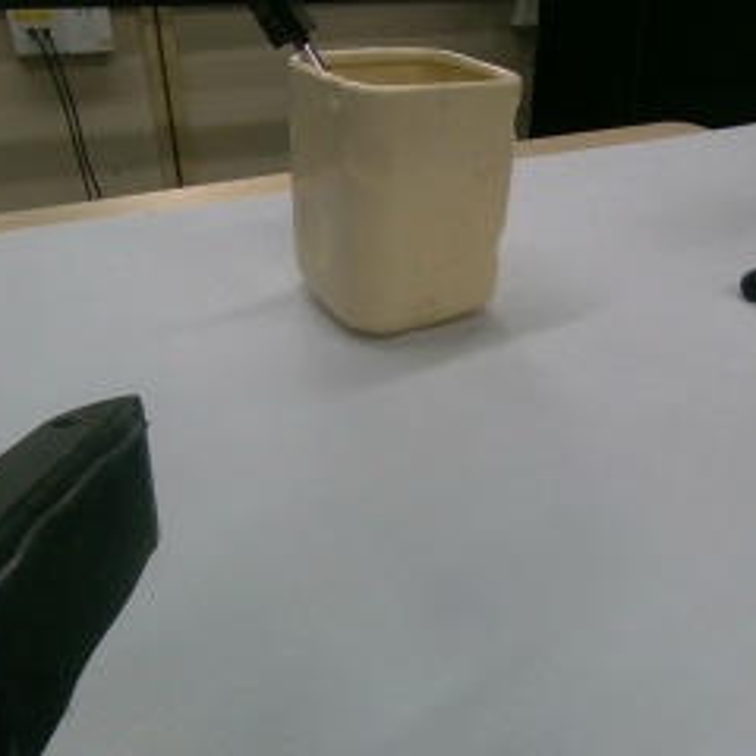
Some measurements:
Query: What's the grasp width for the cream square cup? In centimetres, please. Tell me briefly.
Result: The cream square cup: about 9.4 centimeters.
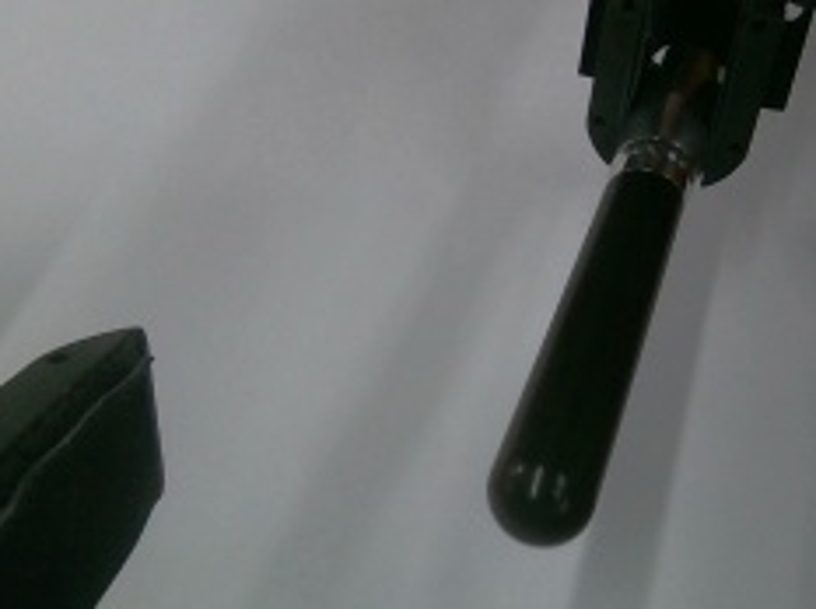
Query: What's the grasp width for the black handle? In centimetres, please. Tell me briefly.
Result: The black handle: about 1.5 centimeters.
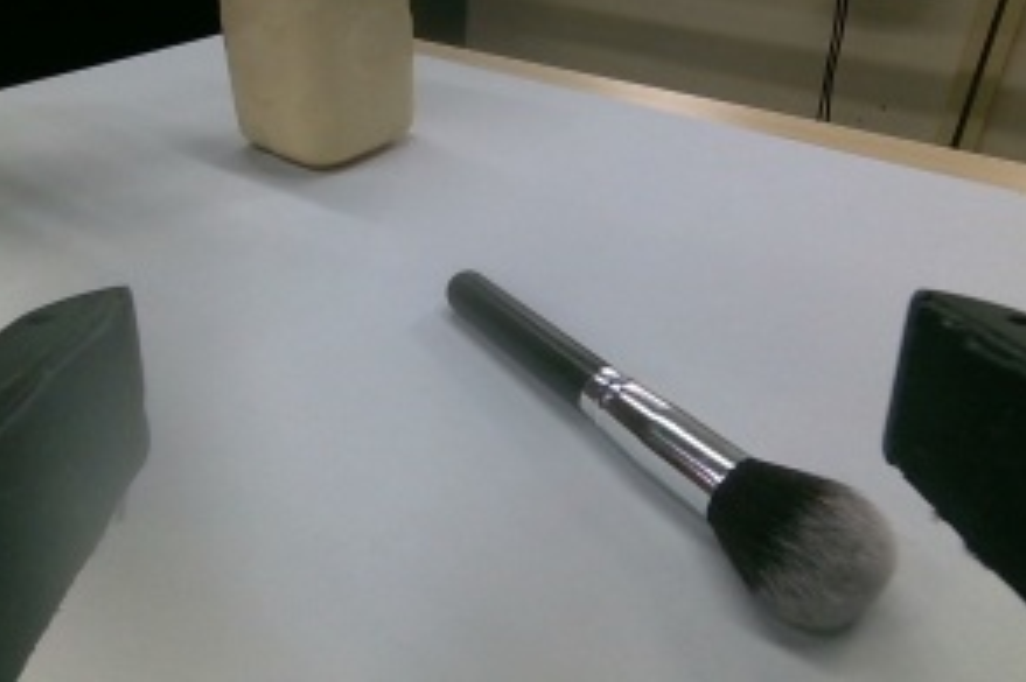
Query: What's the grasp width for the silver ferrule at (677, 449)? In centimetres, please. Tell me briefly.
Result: The silver ferrule at (677, 449): about 1.7 centimeters.
